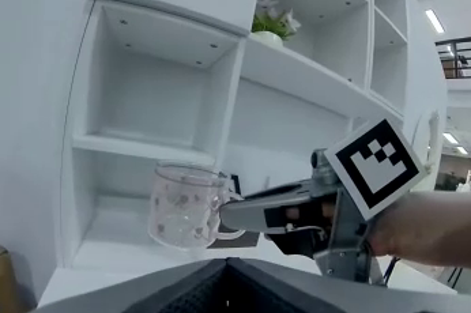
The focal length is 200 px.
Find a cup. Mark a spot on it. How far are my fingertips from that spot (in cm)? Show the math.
Where the fingertips would meet: pixel (234, 247), depth ≈ 11.0 cm
Cup: pixel (184, 204), depth ≈ 20.5 cm
Ahead = object depth − fingertip depth = 20.5 − 11.0 = 9.5 cm
Right of the fingertips ≈ -4.5 cm
Down from the fingertips ≈ 0.0 cm
Total distance = √(ahead² + right² + down²) = √(9.5² + (-4.5)² + 0.0²) = 10.5 cm
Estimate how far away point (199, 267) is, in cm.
9.5
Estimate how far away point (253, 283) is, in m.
0.081
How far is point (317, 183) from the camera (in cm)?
18.3
